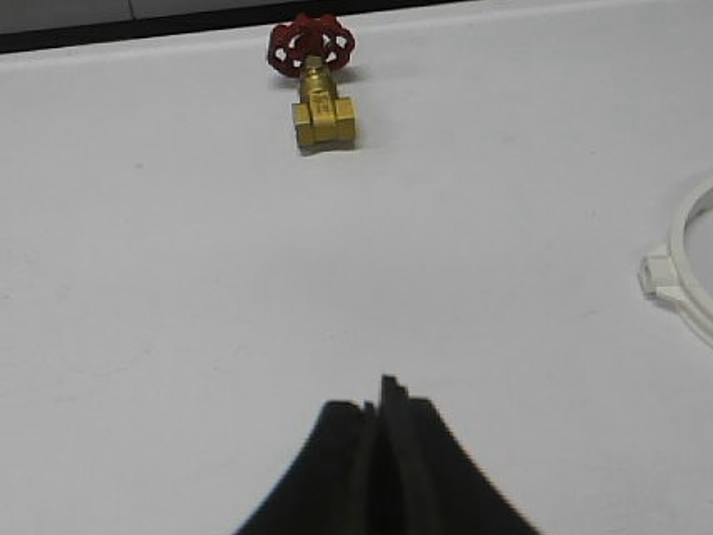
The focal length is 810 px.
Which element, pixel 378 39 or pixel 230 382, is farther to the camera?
pixel 378 39

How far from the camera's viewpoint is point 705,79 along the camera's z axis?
19.41 inches

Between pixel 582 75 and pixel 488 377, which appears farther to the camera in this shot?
pixel 582 75

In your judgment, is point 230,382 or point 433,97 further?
point 433,97

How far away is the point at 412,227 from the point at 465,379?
0.094m

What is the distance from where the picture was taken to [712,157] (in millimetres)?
453

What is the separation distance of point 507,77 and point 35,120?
283mm

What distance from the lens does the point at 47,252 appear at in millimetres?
427

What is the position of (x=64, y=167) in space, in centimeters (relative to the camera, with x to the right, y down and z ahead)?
(-16.4, -5.6, 46.4)

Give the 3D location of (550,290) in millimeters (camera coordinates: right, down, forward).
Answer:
(96, 12, 402)

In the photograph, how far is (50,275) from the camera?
417 millimetres

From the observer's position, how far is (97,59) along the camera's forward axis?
1.715ft

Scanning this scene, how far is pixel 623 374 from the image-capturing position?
0.371 metres

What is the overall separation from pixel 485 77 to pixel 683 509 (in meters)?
0.279

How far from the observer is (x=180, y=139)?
0.476 m

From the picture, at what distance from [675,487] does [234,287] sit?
0.726 feet

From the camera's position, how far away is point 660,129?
0.469 metres

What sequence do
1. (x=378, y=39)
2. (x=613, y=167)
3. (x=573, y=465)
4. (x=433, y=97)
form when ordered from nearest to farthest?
(x=573, y=465)
(x=613, y=167)
(x=433, y=97)
(x=378, y=39)

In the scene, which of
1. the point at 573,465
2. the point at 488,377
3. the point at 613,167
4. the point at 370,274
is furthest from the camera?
the point at 613,167

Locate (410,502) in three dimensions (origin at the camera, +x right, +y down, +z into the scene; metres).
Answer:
(0.006, 0.026, 0.089)

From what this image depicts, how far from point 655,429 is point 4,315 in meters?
0.308

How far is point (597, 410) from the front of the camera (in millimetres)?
360

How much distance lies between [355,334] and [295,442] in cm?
6.1
